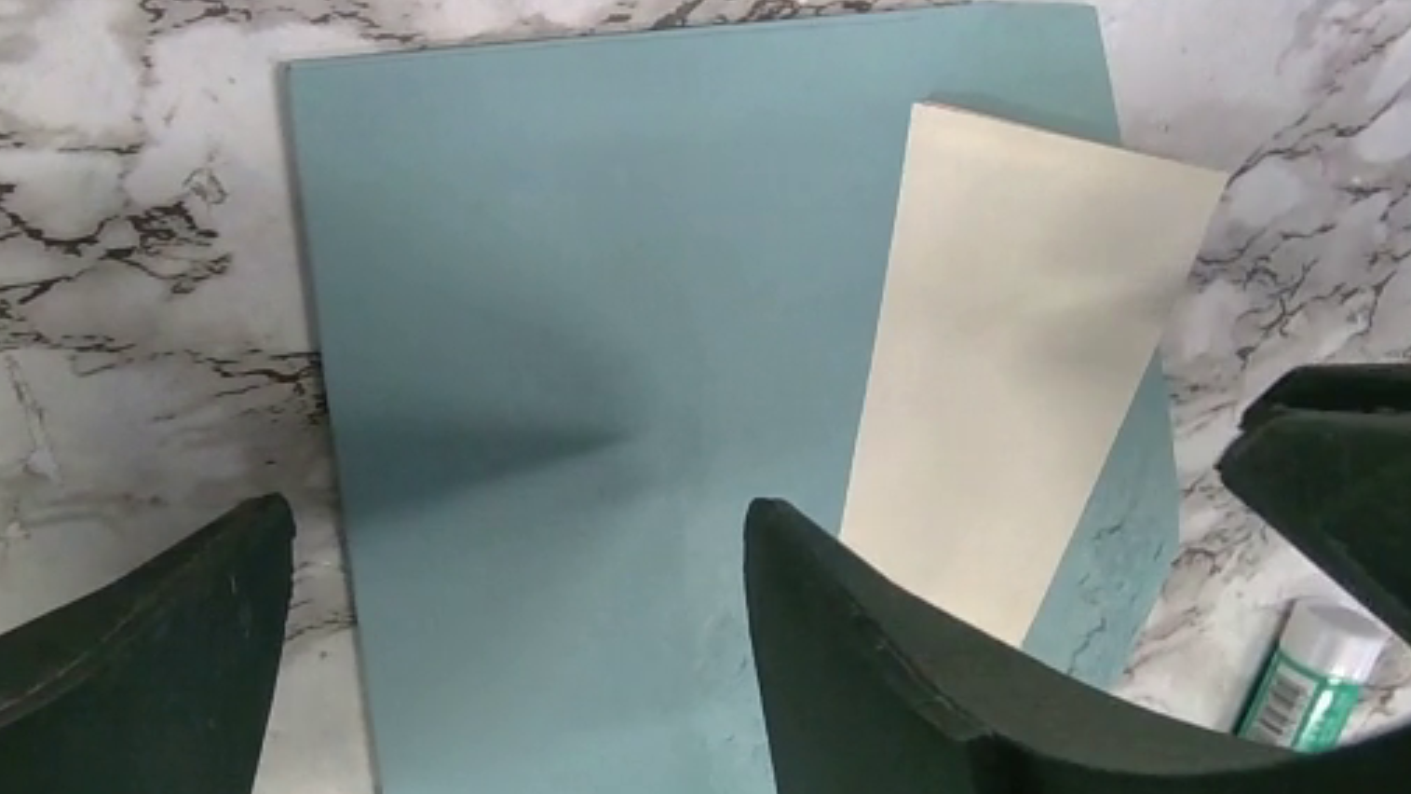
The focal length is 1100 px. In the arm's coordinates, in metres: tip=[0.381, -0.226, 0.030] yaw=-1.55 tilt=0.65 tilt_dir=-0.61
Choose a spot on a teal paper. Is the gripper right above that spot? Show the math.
Teal paper: at (599, 253)
Spot straight below the gripper: (472, 476)
Gap right in the picture ~ 0.021 m
Gap up in the picture ~ 0.032 m
Picture right, in the arm's axes = (cos(yaw), sin(yaw)) = (cos(-1.55), sin(-1.55)) = (0.021, -1.000)
Picture up, in the arm's axes = (-sin(yaw), cos(yaw)) = (1.000, 0.021)
Move = gap right * picture right + gap up * picture up = 0.021 * (0.021, -1.000) + 0.032 * (1.000, 0.021) = (0.032, -0.020) m
Target = tip + move = (0.381, -0.226) + (0.032, -0.020) = (0.413, -0.246) m
Distance to move = sqrt(0.032**2 + (-0.020)**2) = 0.038 m
Lined up (within 0.02 m)? 0.038 >= 0.02, so no
